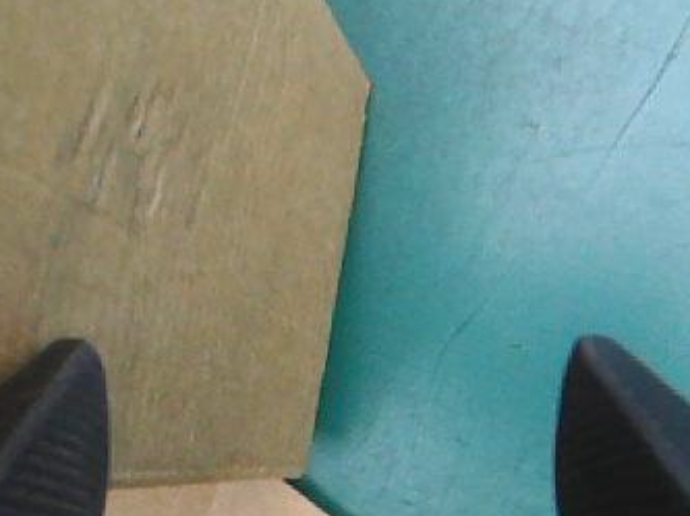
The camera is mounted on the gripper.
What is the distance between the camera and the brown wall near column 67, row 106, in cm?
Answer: 12.0 centimeters, roughly.
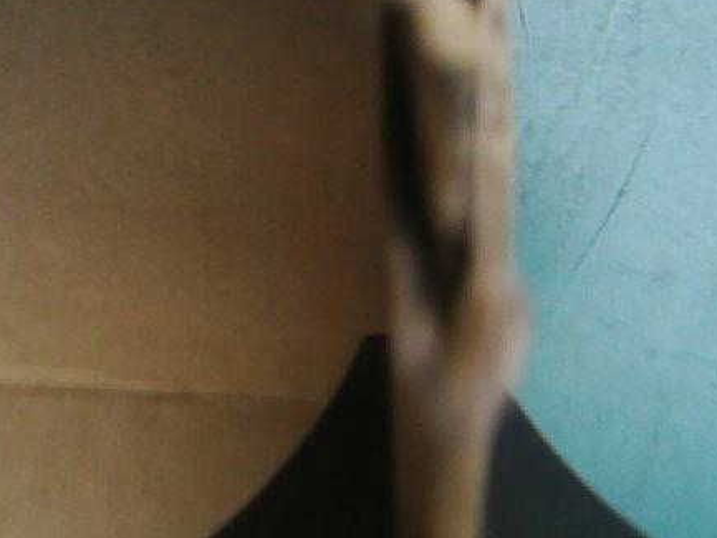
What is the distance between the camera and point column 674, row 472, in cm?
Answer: 22.8 centimeters, roughly.
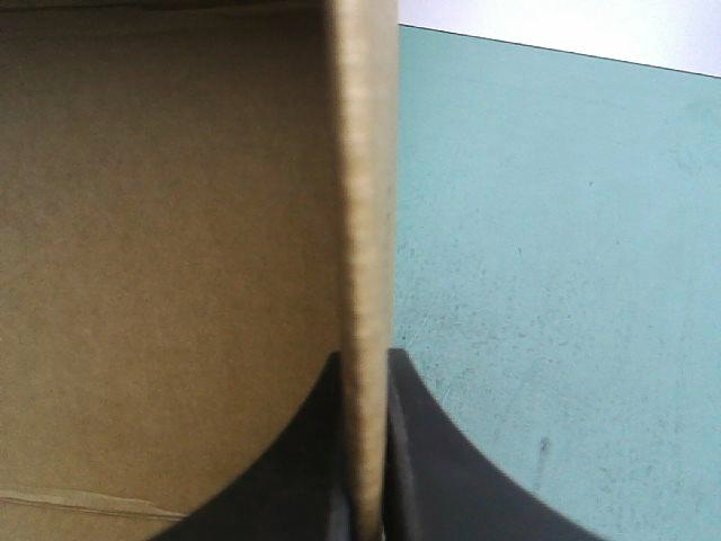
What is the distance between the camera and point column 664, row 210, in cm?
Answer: 45.0 centimeters, roughly.
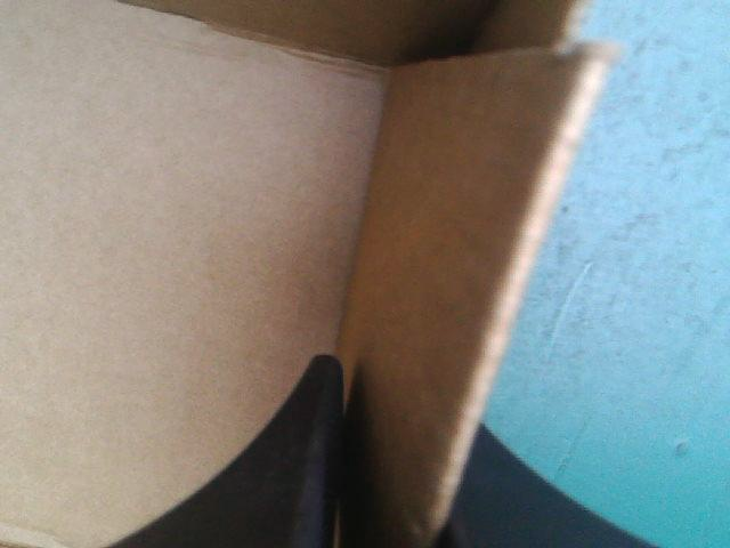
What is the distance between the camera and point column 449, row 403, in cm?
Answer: 6.3 centimeters, roughly.
